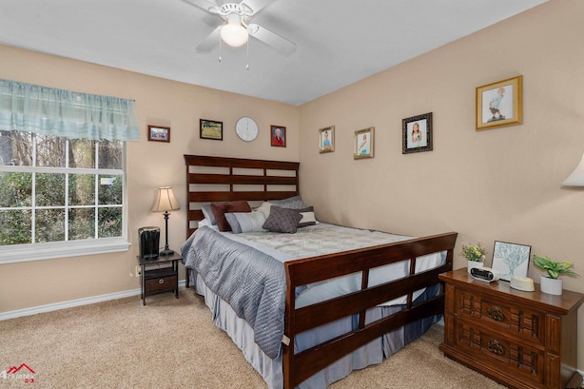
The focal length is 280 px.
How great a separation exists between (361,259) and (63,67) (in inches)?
137

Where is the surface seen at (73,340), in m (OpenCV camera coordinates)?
(-1.80, 1.21, 2.32)

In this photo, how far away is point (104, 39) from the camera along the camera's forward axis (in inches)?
98.5

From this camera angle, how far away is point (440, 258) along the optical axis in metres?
2.50

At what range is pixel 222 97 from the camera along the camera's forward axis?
383 cm

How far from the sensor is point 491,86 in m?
2.28

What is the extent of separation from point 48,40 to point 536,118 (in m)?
4.14

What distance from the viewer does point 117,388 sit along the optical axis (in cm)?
178

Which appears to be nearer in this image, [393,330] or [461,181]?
[393,330]

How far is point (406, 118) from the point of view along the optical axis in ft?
9.69

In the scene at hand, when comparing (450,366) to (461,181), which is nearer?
(450,366)

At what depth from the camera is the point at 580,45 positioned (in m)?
1.87

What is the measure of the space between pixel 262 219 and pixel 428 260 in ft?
5.71

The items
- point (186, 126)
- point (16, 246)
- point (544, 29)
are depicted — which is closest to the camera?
point (544, 29)

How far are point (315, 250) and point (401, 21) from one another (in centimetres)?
197

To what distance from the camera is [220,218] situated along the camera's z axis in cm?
317

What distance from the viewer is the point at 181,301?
10.2 ft

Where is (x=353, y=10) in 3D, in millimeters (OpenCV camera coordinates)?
(463, -1386, 2100)

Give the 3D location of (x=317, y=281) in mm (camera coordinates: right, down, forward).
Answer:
(148, 509, 1655)

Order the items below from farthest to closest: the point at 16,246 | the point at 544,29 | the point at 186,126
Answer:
the point at 186,126, the point at 16,246, the point at 544,29

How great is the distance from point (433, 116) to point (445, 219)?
100 centimetres

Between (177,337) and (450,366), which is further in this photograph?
(177,337)

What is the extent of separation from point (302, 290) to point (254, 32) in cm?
182
